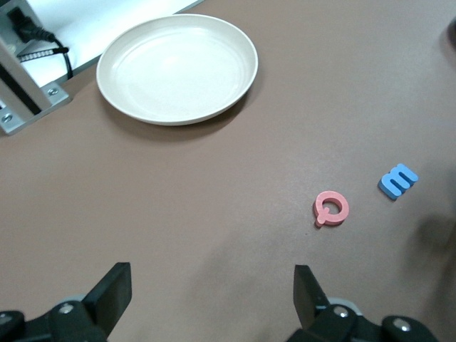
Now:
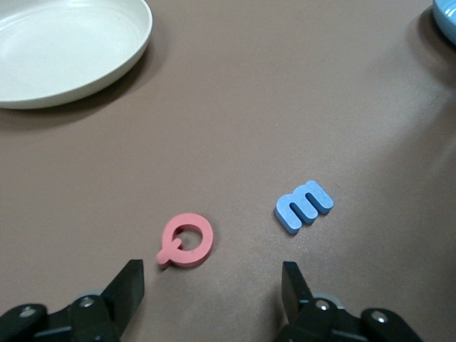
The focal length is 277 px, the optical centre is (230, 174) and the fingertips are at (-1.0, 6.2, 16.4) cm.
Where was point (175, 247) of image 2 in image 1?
[327, 213]
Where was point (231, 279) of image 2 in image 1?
[363, 230]
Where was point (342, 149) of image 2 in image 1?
[413, 139]
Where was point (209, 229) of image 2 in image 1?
[344, 199]
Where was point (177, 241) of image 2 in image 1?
[326, 209]
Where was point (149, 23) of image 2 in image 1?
[256, 58]
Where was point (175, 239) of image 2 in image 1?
[325, 208]
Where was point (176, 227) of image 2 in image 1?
[322, 200]
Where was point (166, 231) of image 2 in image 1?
[317, 203]
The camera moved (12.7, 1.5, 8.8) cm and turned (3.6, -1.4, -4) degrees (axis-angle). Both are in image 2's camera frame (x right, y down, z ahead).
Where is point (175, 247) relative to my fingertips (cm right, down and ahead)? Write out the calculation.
Match in image 1: (327, 213)
Lens distortion: small
With the camera's turn undone = (327, 213) rotated by (-3.6, 1.4, 4) degrees = (332, 238)
Parallax in x = 332 - 175 = 157 px
Pixels from centre = 332 - 230 = 102 px
Depth = (focal length * move right - pixels from centre * move ahead) / parallax = (277 * 12.7 - 102 * 8.8) / 157 = (3517.9 - 897.6) / 157 = 2620.3 / 157 = 16.7 cm
Right of the camera = (x - centre x) * depth / focal length = (175 - 230) * 16.7 / 277 = -3.3 cm
Down from the camera = (y - centre y) * depth / focal length = (247 - 174) * 16.7 / 277 = 4.4 cm
From the fingertips = (right, down, depth) - fingertips = (-3.3, 4.4, 16.7) - (-1.0, 6.2, 16.4) = (-2.3, -1.8, 0.3) cm
Between the fingers? maybe
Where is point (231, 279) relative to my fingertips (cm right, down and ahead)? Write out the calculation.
Match in image 1: (363, 230)
Lens distortion: small
With the camera's turn undone = (363, 230) rotated by (-3.6, 1.4, 4) degrees = (369, 259)
Parallax in x = 369 - 231 = 138 px
Pixels from centre = 369 - 230 = 139 px
Depth = (focal length * move right - pixels from centre * move ahead) / parallax = (277 * 12.7 - 139 * 8.8) / 138 = (3517.9 - 1223.2) / 138 = 2294.7 / 138 = 16.6 cm
Right of the camera = (x - centre x) * depth / focal length = (231 - 230) * 16.6 / 277 = 0.1 cm
Down from the camera = (y - centre y) * depth / focal length = (279 - 174) * 16.6 / 277 = 6.3 cm
From the fingertips = (right, down, depth) - fingertips = (0.1, 6.3, 16.6) - (-1.0, 6.2, 16.4) = (1.1, 0.1, 0.2) cm
Between the fingers? yes
